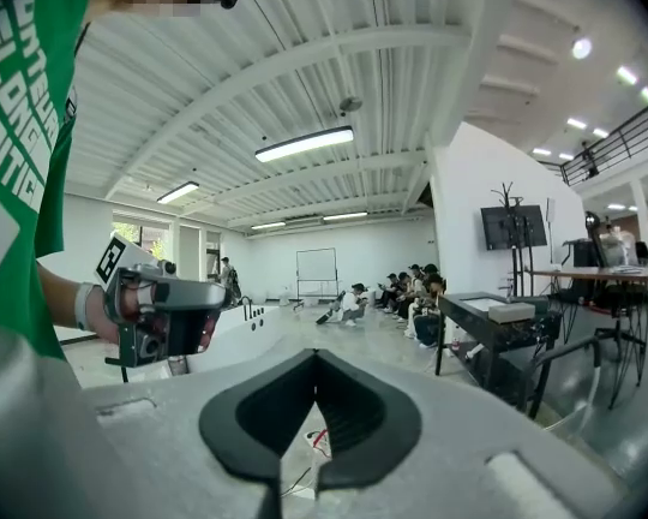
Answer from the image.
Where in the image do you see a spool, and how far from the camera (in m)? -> This photo doesn't show any spool.
